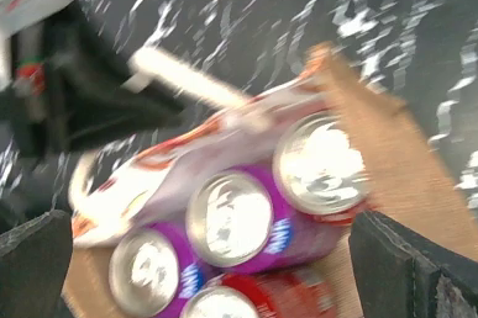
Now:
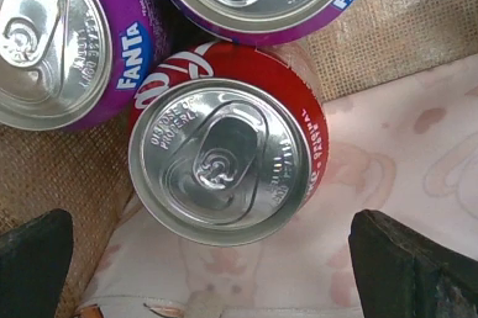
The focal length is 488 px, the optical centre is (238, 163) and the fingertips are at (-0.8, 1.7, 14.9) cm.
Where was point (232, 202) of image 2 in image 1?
out of view
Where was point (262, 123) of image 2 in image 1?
[241, 309]
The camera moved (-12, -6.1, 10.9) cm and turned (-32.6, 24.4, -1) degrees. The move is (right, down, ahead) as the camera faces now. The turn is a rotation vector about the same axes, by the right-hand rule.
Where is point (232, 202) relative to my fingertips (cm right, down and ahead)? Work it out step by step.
Same point in image 1: out of view, so can't triangulate
Depth by eye ≈ 14.7 cm
Right of the camera = (x - centre x) · depth / focal length = (232 - 238) · 14.7 / 488 = -0.2 cm
Down from the camera = (y - centre y) · depth / focal length = (202 - 163) · 14.7 / 488 = 1.2 cm
From the fingertips = (right, down, depth) - fingertips = (-0.2, 1.2, 14.7) - (-0.8, 1.7, 14.9) = (0.6, -0.5, -0.2) cm
Would closing now pinch that exact spot? yes
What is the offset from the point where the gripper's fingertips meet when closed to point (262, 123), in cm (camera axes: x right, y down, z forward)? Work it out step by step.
Same point in image 1: (241, 309)
Lens distortion: small
Without the rotation = (241, 309) rotated by (32.6, -24.4, 1) degrees = (14, 17)
Parallax in x = 14 - 262 = -248 px
Pixels from centre = 14 - 238 = -224 px
Depth = (focal length · move right - pixels from centre · move ahead) / parallax = (488 · (-12) - (-224) · 10.9) / (-248) = (-5856 - (-2441.6)) / (-248) = -3414.4 / (-248) = 13.8 cm
Right of the camera = (x - centre x) · depth / focal length = (262 - 238) · 13.8 / 488 = 0.7 cm
Down from the camera = (y - centre y) · depth / focal length = (123 - 163) · 13.8 / 488 = -1.1 cm
From the fingertips = (right, down, depth) - fingertips = (0.7, -1.1, 13.8) - (-0.8, 1.7, 14.9) = (1.5, -2.8, -1.1) cm
Would closing now pinch that exact spot? no
